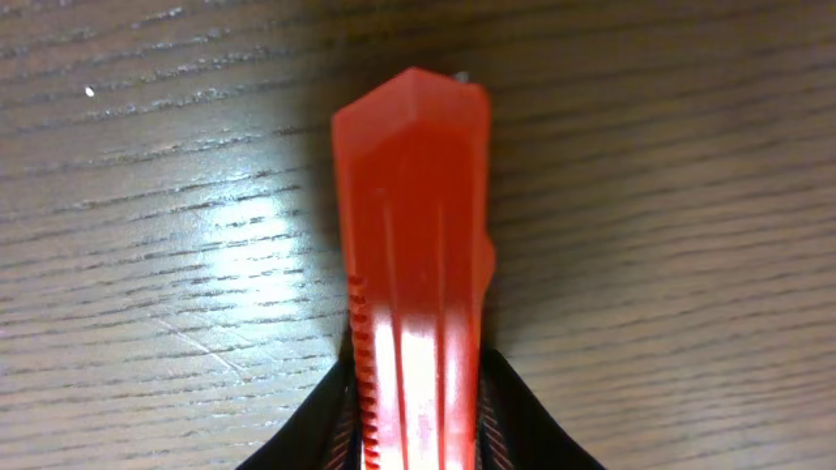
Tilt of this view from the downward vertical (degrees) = 28
